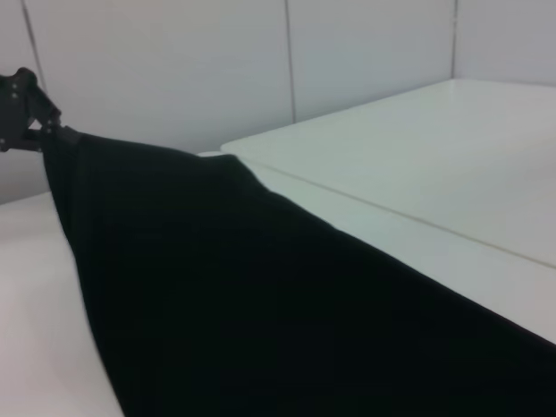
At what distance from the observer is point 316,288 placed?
1.368 ft

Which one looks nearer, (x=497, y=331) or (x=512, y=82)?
(x=497, y=331)

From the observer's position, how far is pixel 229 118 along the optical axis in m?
0.910

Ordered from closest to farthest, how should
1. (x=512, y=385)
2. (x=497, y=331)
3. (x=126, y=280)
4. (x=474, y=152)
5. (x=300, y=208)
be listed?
(x=512, y=385), (x=497, y=331), (x=126, y=280), (x=300, y=208), (x=474, y=152)

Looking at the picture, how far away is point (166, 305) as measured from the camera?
16.17 inches

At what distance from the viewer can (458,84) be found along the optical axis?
110.2cm

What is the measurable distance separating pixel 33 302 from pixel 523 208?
461 mm

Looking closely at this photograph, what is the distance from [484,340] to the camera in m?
0.345

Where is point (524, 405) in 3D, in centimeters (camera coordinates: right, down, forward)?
(13.2, 10.6, 29.3)

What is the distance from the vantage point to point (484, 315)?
0.372m

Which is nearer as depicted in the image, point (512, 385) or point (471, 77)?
point (512, 385)

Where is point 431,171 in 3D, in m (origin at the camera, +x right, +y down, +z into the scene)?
(0.185, -0.045, 0.655)

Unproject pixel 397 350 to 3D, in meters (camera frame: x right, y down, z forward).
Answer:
(0.076, 0.090, 0.343)

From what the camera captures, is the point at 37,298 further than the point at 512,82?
No

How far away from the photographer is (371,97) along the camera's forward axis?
1054 mm

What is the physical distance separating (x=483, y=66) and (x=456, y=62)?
6.4cm

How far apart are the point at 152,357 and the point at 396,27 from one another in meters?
0.857

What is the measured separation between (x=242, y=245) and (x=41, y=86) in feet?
1.447

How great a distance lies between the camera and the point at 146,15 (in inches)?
31.17

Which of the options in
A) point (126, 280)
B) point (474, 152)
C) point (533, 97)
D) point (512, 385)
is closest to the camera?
point (512, 385)

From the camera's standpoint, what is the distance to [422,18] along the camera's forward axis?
1052mm

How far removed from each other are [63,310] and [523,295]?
358mm

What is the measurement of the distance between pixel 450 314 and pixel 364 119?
60.4 cm
